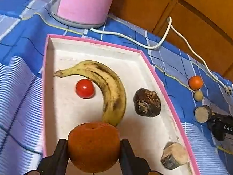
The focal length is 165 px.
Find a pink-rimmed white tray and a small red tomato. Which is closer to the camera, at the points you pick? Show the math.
Pink-rimmed white tray: at (121, 150), depth ≈ 10.9 cm
Small red tomato: at (85, 88), depth ≈ 21.2 cm
Compare the depths: 10.9 < 21.2
Answer: pink-rimmed white tray
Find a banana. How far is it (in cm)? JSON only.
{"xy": [107, 85], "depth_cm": 22.6}
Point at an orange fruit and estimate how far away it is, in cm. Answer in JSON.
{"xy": [93, 146], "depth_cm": 10.3}
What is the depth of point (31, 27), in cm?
27.0
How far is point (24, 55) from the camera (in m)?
0.216
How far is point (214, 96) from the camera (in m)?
0.402
